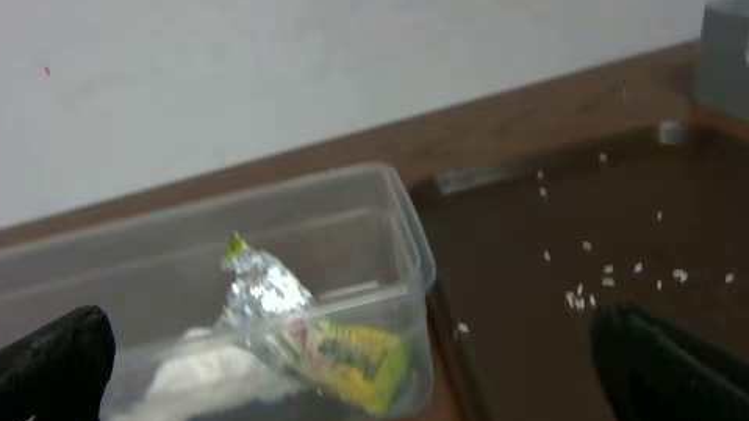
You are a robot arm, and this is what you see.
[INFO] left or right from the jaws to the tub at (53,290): left
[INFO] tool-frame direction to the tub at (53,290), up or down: down
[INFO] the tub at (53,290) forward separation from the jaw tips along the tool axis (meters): 0.209
